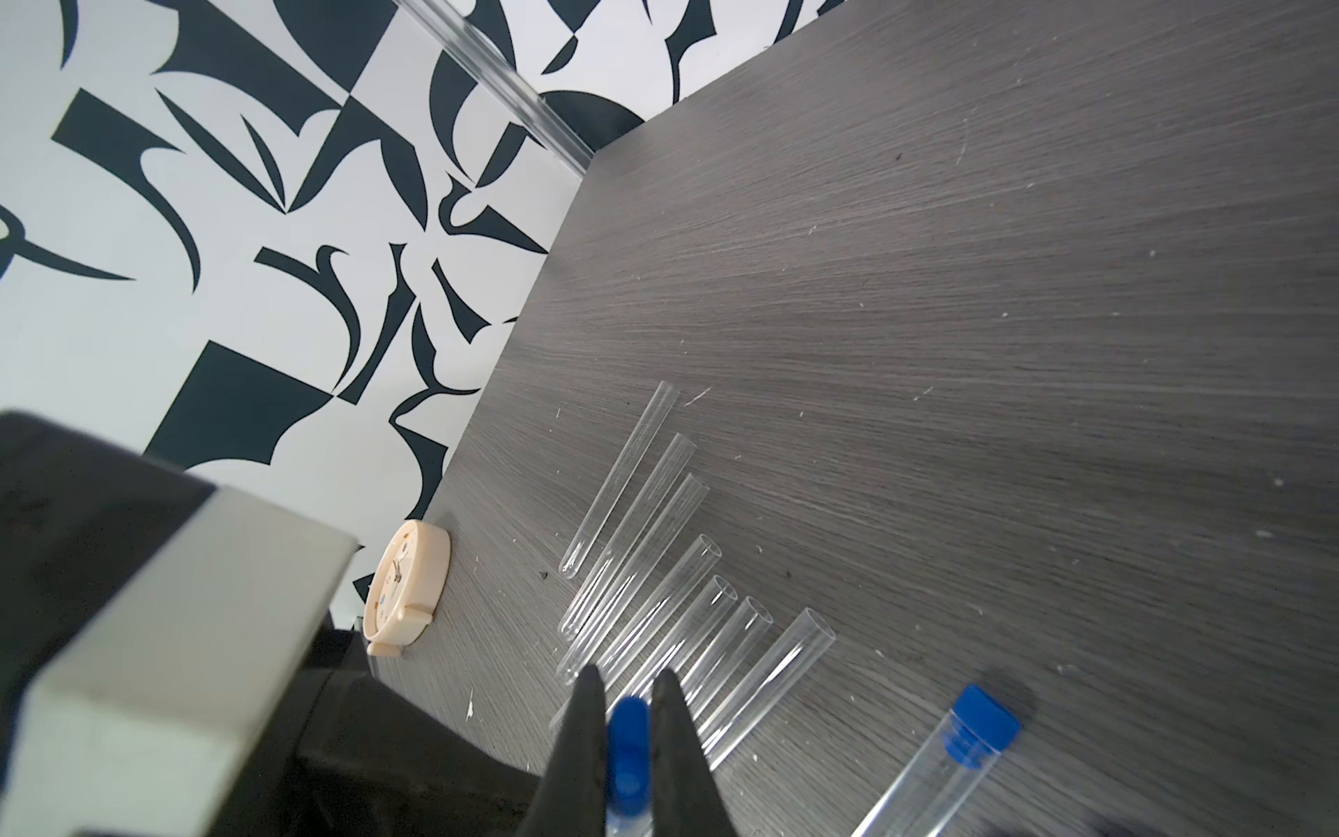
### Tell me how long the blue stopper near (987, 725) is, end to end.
22 millimetres

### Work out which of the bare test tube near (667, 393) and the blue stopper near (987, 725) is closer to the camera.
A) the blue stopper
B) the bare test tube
A

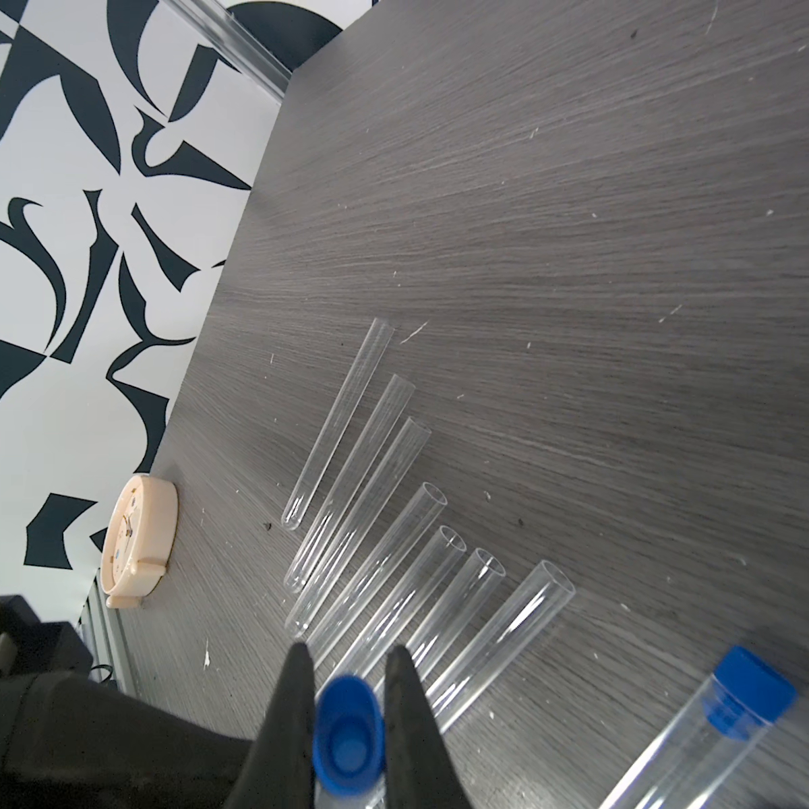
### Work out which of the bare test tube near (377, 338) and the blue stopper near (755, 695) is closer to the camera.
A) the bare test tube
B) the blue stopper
B

